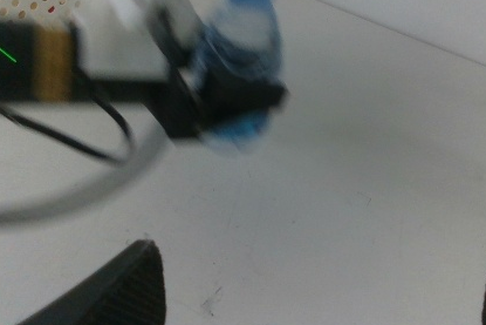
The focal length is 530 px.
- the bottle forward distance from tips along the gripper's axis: 0.240 metres.
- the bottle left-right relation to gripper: Left.
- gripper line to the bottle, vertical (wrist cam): Up by 0.006 metres.
